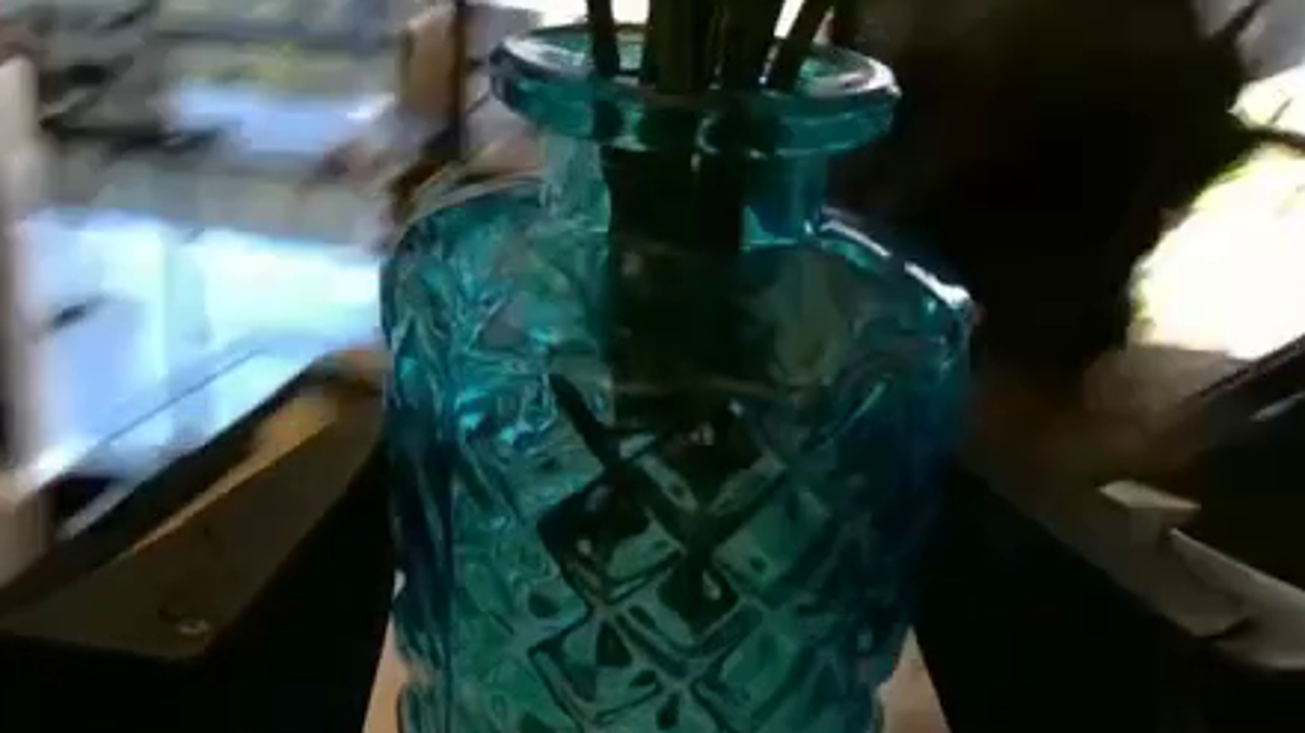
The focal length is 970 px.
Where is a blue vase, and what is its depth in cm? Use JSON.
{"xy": [683, 357], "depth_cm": 7.8}
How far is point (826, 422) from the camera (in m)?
0.078
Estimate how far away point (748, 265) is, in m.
0.082
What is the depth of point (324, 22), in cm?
287.9
